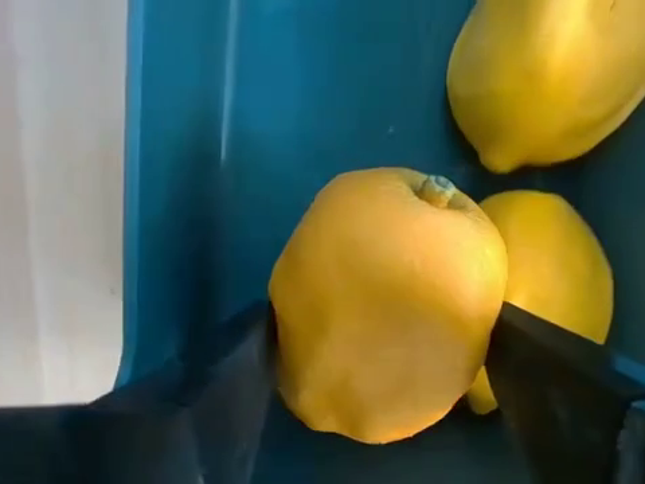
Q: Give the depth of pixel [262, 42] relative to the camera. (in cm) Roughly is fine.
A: 14
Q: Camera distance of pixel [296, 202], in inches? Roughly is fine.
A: 6
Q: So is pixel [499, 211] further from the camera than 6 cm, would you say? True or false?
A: True.
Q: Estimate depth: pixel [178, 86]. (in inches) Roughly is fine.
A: 4
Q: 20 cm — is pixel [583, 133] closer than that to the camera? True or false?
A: True.
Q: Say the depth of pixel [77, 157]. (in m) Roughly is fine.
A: 0.14
